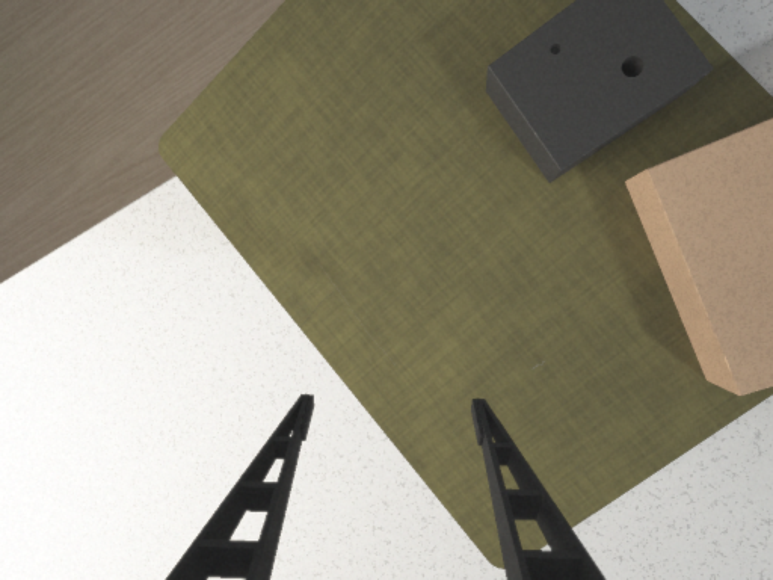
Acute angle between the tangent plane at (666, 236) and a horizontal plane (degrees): 89
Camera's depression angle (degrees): 78
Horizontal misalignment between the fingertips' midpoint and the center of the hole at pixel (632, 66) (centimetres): 17.2
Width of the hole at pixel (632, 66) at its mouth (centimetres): 0.9
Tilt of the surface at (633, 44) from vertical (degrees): 90
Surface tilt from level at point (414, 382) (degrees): 0
